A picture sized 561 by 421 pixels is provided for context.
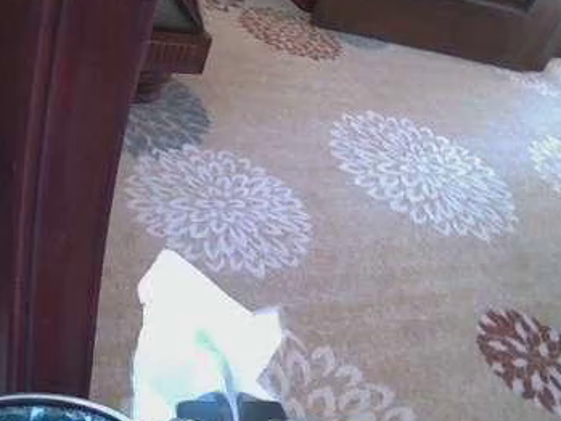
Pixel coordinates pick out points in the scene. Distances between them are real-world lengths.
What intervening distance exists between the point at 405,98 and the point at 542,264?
609mm

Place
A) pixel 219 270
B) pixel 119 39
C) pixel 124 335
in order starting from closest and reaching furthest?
pixel 119 39
pixel 124 335
pixel 219 270

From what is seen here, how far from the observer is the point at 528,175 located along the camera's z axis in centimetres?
158.7

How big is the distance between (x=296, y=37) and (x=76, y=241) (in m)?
1.43

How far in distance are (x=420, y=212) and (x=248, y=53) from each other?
0.62m

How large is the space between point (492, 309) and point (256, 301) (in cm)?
43.7

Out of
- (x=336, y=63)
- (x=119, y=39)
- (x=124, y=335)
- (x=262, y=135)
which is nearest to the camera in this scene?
(x=119, y=39)

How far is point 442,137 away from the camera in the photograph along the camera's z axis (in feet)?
5.25

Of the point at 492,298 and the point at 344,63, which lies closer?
the point at 492,298

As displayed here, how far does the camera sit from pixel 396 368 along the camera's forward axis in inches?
35.90

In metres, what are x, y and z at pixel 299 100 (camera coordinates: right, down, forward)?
(0.040, -0.250, 1.487)

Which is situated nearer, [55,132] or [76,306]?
[55,132]

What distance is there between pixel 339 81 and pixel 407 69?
0.31m

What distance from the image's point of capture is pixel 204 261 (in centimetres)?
95.0

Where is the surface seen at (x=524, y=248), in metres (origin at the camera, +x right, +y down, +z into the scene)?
(0.480, 0.078, 1.316)

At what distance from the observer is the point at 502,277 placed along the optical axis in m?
1.20

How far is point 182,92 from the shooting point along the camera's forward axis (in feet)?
4.39

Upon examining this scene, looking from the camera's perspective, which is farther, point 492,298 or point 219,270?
point 492,298

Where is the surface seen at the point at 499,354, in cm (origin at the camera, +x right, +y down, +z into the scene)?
(34.1, 22.8, 102.2)

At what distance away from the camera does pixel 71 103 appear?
1.307 feet

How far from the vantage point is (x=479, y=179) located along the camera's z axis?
149.0 cm

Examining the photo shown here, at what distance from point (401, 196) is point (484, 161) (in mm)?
370

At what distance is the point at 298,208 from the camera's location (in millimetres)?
1144
